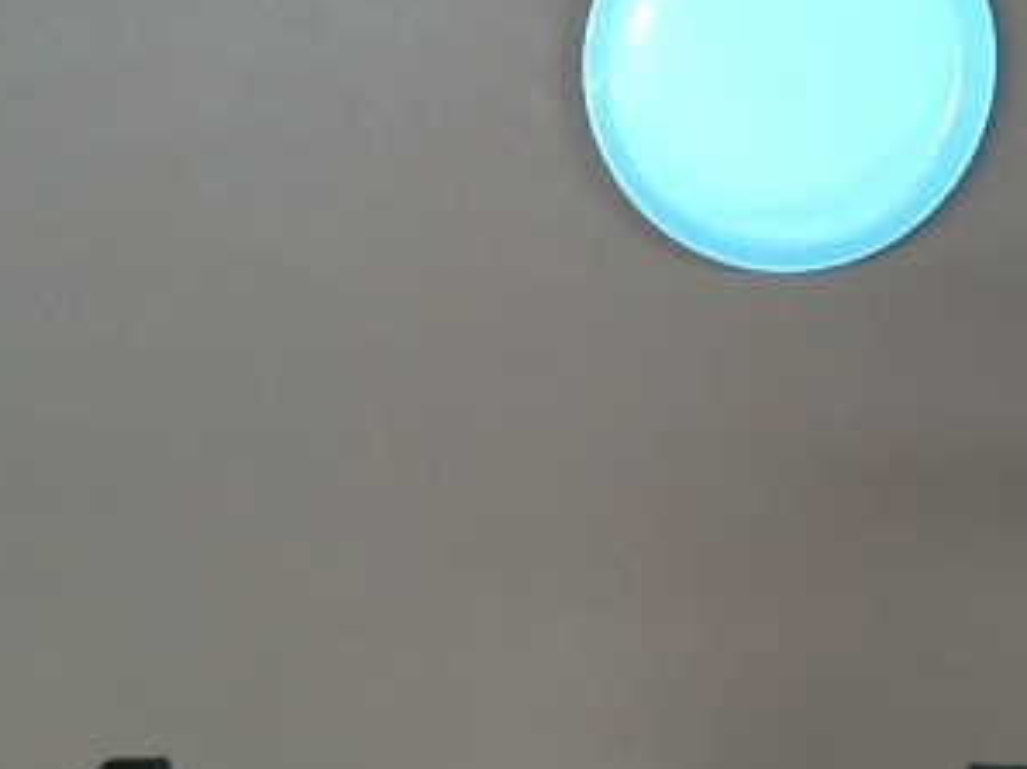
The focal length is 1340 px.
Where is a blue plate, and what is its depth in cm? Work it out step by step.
Position in the image: (790, 25)
Opposite edges: (584, 63), (994, 63)
Size in pixels = 994 - 584 = 410 px
True size ≈ 18.6 cm
Distance = focal length · true size / size in pixels = 1340 · 18.6 / 410 = 60.8 cm
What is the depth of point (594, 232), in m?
0.641
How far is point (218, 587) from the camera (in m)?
0.686
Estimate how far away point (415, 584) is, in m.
0.679
